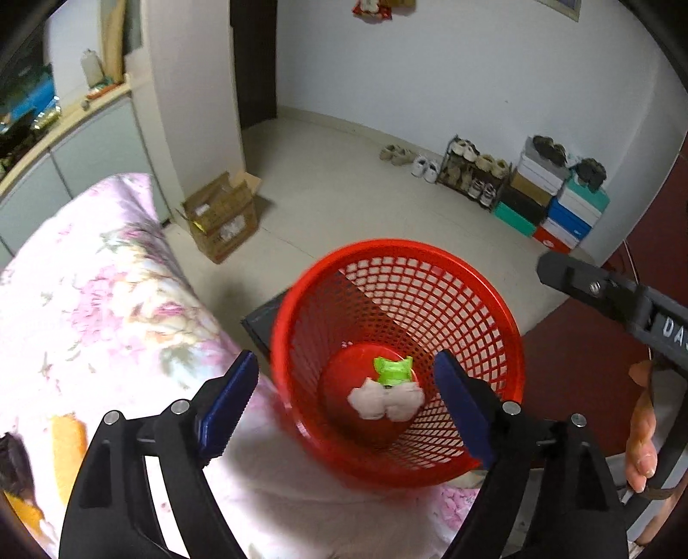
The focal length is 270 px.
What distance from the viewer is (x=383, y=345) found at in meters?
0.366

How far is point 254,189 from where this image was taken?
38.89 inches

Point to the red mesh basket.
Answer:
[469, 297]

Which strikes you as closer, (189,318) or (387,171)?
(189,318)

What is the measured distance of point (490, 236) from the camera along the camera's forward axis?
1.281m

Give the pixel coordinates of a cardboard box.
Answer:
(222,219)

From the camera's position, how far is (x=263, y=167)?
56.97 inches

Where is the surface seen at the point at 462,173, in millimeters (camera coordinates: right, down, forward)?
(719, -678, 1394)

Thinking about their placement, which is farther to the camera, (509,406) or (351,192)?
(351,192)

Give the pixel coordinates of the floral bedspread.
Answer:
(108,301)

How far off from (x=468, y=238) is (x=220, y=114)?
1.273 m

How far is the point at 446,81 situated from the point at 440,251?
162.0cm

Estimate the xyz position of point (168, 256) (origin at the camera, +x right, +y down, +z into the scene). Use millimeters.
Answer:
(-197, -33, 251)

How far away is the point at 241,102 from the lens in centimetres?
160.3

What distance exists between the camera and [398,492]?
0.133 metres

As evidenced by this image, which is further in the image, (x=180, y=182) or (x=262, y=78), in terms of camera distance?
(x=262, y=78)

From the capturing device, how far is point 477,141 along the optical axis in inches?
53.31

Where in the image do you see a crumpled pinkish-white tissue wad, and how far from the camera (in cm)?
[385,400], 28.9 cm

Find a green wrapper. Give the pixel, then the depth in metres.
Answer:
[394,372], 0.325 metres

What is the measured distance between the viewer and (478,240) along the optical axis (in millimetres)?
1250

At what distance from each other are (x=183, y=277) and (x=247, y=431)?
0.591 feet

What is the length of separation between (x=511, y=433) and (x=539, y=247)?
172.3 centimetres
